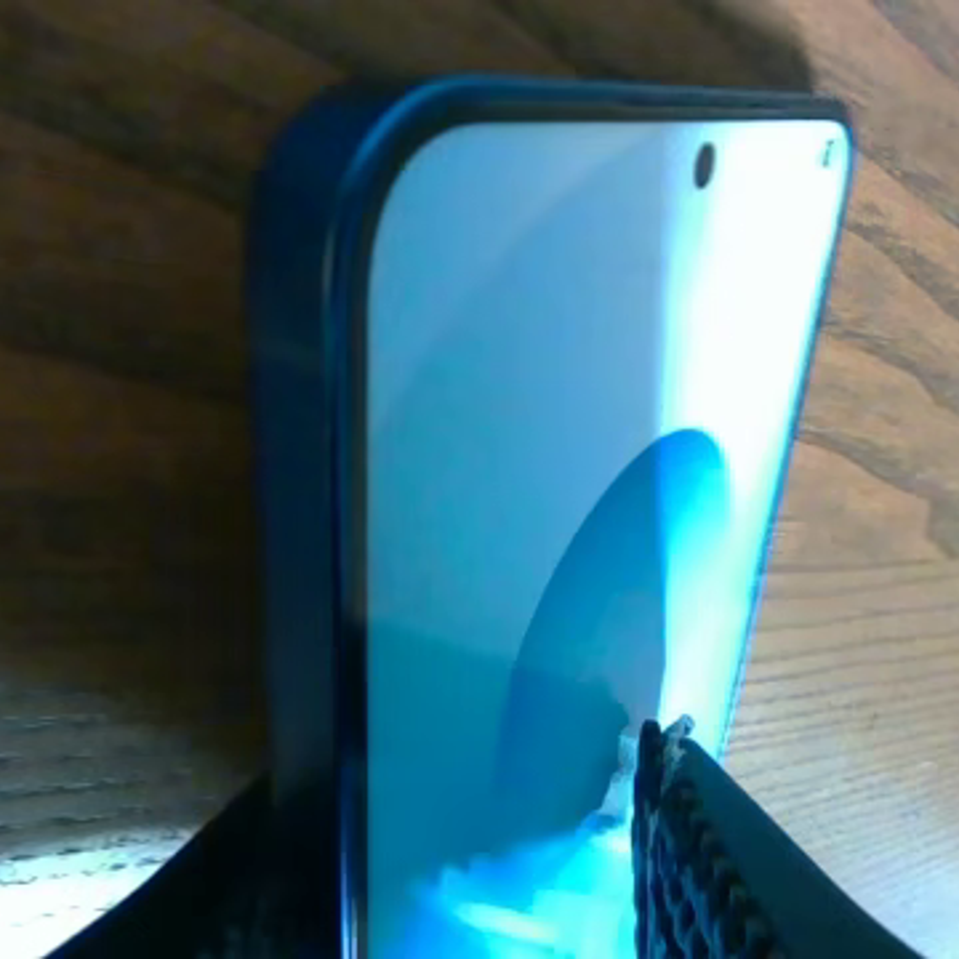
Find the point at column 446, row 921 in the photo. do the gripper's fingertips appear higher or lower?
Higher
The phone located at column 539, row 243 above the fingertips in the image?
Yes
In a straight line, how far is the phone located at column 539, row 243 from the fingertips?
Roughly 58mm
